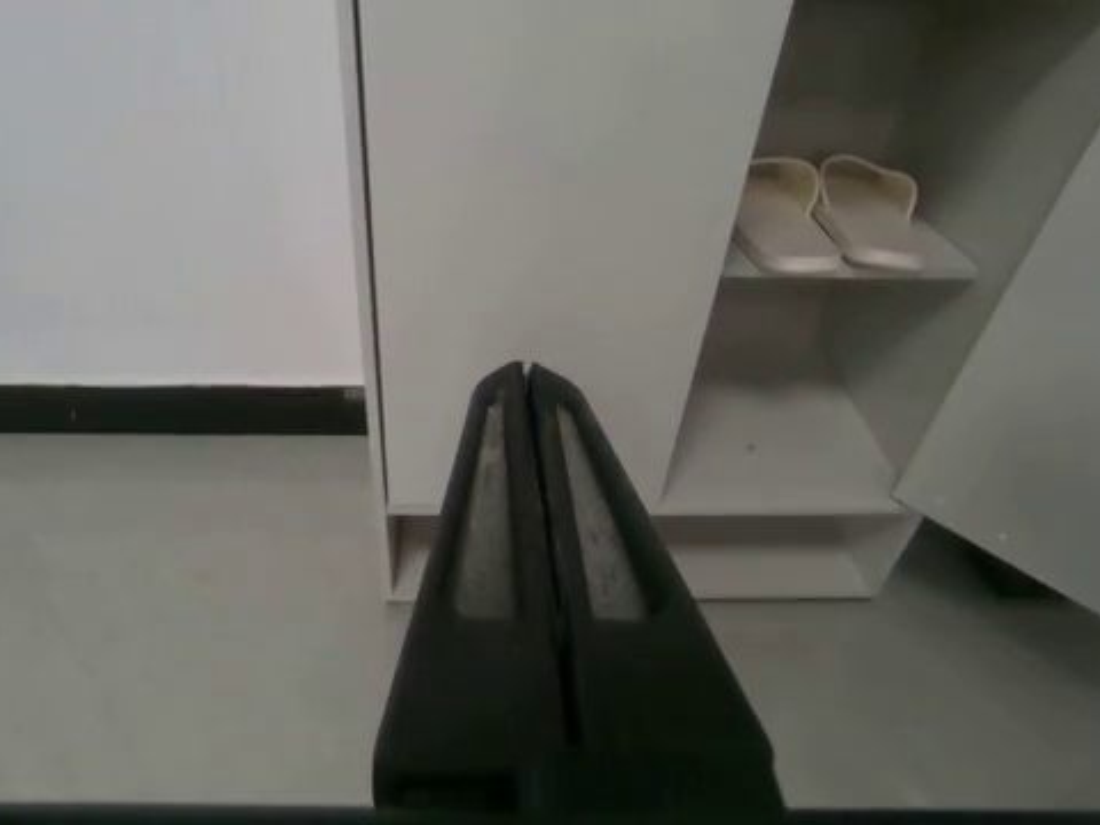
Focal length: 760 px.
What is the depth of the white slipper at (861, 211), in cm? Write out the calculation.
True span ~ 8.9 cm
Opposite edges: (814, 211), (913, 211)
Apparent span = 913 - 814 = 99 px
Distance from the camera = focal length * true span / apparent span = 760 * 8.9 / 99 = 68.3 cm
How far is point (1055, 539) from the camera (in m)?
0.644
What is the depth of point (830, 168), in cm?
69.9
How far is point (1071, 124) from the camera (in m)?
0.545
